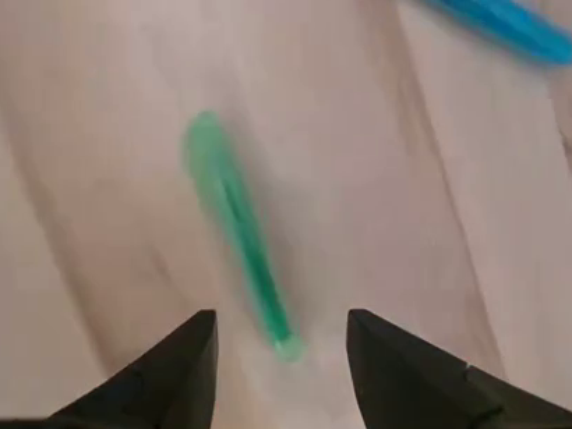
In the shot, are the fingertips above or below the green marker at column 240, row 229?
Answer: below
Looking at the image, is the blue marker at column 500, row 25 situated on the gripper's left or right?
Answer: right
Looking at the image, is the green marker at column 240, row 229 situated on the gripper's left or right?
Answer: left
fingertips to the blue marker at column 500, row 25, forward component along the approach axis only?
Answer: 7.5 cm
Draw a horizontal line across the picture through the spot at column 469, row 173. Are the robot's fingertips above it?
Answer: nope
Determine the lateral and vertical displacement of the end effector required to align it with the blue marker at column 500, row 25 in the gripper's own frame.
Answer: right by 7.7 cm, up by 7.7 cm
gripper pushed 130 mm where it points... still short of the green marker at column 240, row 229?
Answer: nope
